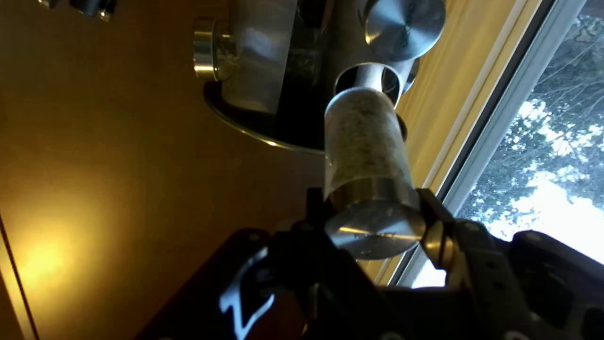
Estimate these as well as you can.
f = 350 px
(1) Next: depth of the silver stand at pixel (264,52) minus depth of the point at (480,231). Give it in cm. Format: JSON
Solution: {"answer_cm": 11.0}
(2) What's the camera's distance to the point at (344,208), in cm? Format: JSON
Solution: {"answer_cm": 14.1}
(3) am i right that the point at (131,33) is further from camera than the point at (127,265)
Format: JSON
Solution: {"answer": false}
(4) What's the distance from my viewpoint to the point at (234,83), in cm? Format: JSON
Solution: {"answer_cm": 25.3}
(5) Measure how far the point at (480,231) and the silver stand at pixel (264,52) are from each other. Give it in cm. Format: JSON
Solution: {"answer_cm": 17.3}
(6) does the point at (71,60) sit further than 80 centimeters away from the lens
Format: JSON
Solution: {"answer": false}
